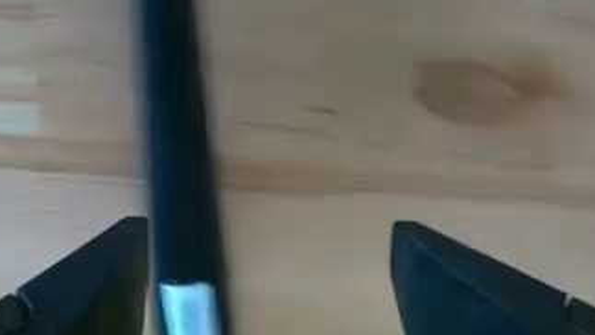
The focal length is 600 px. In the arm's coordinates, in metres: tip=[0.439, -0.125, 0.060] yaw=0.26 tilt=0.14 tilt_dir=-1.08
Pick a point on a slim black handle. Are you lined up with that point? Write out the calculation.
Slim black handle: at (172, 157)
Going straight down, the gripper lands at: (244, 130)
Gap right in the image ≈ -0.018 m
Gap up in the image ≈ -0.006 m
Image right, in the arm's axes = (cos(yaw), sin(yaw)) = (cos(0.26), sin(0.26)) = (0.966, 0.257)
Image up, in the arm's axes = (-sin(yaw), cos(yaw)) = (-0.257, 0.966)
Move = gap right × image right + gap up × image up = -0.018 × (0.966, 0.257) + (-0.006) × (-0.257, 0.966) = (-0.016, -0.010) m
New position = tip + move = (0.439, -0.125) + (-0.016, -0.010) = (0.423, -0.135) m
Distance to move = √((-0.016)² + (-0.010)²) = 0.019 m
Lined up (within 0.02 m)? 0.019 < 0.02, so yes
